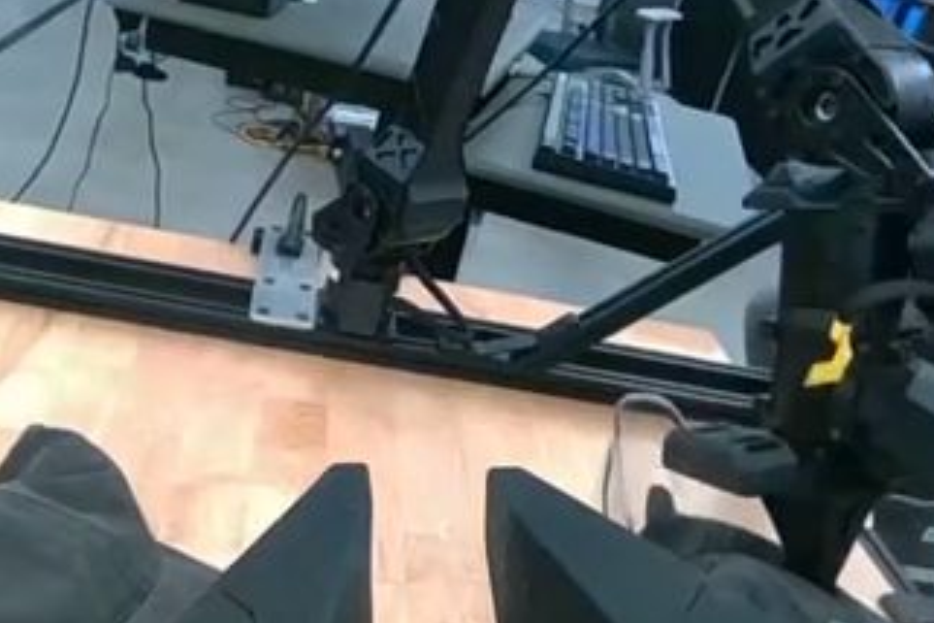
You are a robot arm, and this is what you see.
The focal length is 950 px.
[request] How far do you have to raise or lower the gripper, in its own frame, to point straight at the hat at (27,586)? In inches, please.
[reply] 7.3in down.
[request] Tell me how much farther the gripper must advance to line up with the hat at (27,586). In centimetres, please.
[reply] 24.2cm.
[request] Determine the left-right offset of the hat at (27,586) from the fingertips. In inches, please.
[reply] 5.5in left.
